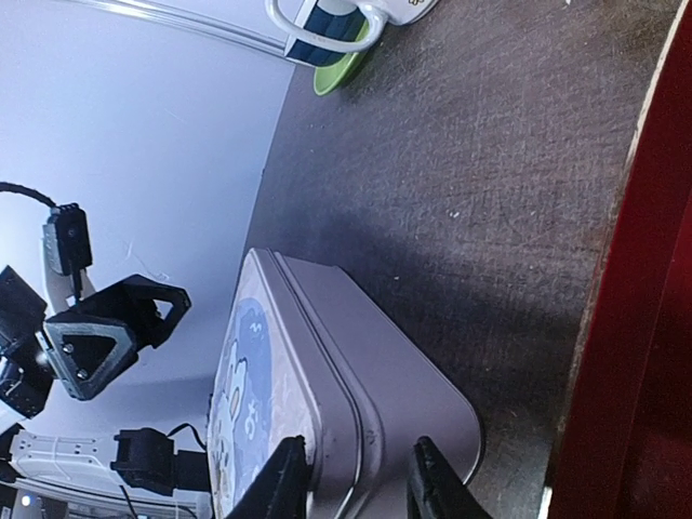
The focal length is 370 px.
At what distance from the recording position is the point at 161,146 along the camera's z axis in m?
0.603

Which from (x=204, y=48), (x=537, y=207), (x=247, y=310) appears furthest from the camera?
(x=204, y=48)

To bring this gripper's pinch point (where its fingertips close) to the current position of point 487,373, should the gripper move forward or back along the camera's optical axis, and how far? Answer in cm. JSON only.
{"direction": "forward", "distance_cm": 3.0}

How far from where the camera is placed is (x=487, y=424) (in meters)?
0.115

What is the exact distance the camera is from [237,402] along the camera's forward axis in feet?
0.562

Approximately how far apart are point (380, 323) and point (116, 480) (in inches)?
18.66

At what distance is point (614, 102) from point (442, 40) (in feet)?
0.451

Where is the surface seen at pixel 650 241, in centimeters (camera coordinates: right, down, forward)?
(6.9, -0.4, 6.5)

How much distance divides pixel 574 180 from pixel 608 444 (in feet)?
0.270

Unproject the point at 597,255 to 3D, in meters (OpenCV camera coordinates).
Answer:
(0.074, -0.001, 0.093)

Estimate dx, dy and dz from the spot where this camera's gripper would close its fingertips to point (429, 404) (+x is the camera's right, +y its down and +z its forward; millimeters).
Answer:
(25, -5, 23)

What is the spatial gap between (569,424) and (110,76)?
0.810 m

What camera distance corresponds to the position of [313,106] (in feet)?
1.437

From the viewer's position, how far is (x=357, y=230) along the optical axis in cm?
24.3

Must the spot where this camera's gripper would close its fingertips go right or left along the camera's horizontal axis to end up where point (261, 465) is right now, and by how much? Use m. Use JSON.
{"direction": "left", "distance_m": 0.036}

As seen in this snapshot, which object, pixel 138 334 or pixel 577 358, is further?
pixel 138 334

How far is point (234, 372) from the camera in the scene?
19.3cm

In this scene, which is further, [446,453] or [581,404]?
[446,453]

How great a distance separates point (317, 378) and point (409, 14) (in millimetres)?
242

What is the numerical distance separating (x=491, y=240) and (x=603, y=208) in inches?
1.92

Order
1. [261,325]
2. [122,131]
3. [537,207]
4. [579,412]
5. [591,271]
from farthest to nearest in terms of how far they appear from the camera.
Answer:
[122,131], [261,325], [537,207], [591,271], [579,412]

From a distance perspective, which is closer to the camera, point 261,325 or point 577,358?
point 577,358

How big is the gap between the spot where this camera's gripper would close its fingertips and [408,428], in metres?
0.019

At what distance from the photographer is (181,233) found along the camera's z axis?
24.42 inches

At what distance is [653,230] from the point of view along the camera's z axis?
0.064 meters

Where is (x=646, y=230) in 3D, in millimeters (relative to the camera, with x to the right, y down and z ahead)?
(67, -6, 64)

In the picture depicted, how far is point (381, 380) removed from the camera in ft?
0.403
